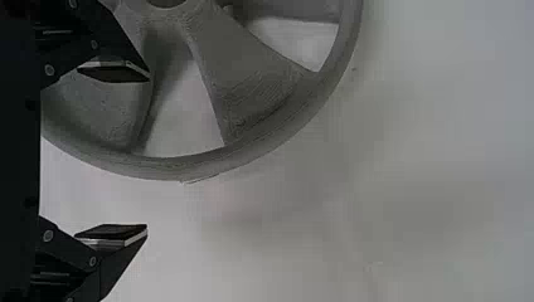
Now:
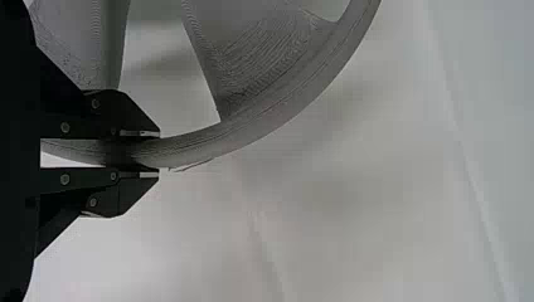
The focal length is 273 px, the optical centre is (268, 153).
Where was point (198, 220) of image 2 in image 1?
[302, 278]
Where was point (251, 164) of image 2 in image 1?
[365, 203]
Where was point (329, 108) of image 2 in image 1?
[468, 121]
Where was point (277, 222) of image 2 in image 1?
[408, 281]
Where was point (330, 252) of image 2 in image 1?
out of view
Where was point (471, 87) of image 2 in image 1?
out of view
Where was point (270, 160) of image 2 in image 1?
[390, 197]
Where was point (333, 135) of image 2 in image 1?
[478, 157]
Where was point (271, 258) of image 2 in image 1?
out of view
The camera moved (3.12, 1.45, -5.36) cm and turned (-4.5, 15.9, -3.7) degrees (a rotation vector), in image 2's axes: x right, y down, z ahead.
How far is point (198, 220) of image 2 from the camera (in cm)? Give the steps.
In image 1: (302, 278)
Lens distortion: small
Without the rotation = (302, 278) rotated by (4.5, -15.9, 3.7) degrees = (219, 253)
Parallax in y = 253 − 220 = 33 px
Pixels from centre = 253 − 153 = 100 px
Depth = (focal length × move down − pixels from centre × move ahead) ÷ parallax = (273 × 1.45 − 100 × (-5.36)) ÷ 33 = (395.85 − (-536)) ÷ 33 = 931.85 ÷ 33 = 28.2 cm
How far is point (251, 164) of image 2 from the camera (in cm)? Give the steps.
In image 1: (365, 203)
Lens distortion: small
Without the rotation = (365, 203) rotated by (4.5, -15.9, 3.7) degrees = (282, 182)
Parallax in x = 282 − 251 = 31 px
Pixels from centre = 282 − 268 = 14 px
Depth = (focal length × move right − pixels from centre × move ahead) ÷ parallax = (273 × 3.12 − 14 × (-5.36)) ÷ 31 = (851.76 − (-75.04)) ÷ 31 = 926.8 ÷ 31 = 29.9 cm
